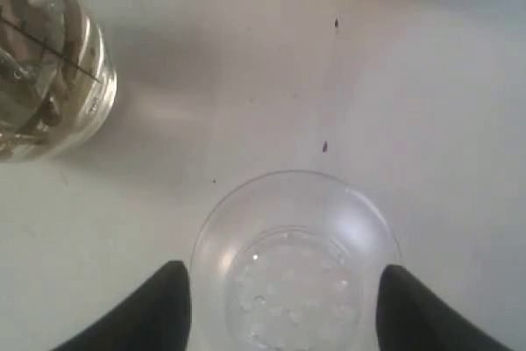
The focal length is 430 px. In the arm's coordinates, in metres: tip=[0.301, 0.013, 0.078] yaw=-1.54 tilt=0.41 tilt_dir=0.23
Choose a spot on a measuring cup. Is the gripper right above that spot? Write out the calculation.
Measuring cup: at (57, 72)
Going straight down, the gripper lands at: (293, 274)
Offset right in the picture ≈ -0.086 m
Offset up in the picture ≈ 0.077 m
Picture right, in the arm's axes = (cos(yaw), sin(yaw)) = (cos(-1.54), sin(-1.54)) = (0.031, -1.000)
Picture up, in the arm's axes = (-sin(yaw), cos(yaw)) = (1.000, 0.031)
Move = offset right · picture right + offset up · picture up = -0.086 · (0.031, -1.000) + 0.077 · (1.000, 0.031) = (0.074, 0.088) m
New position = tip + move = (0.301, 0.013) + (0.074, 0.088) = (0.375, 0.101) m
Distance to move = √(0.074² + 0.088²) = 0.115 m
Lined up (within 0.02 m)? 0.115 ≥ 0.02, so no
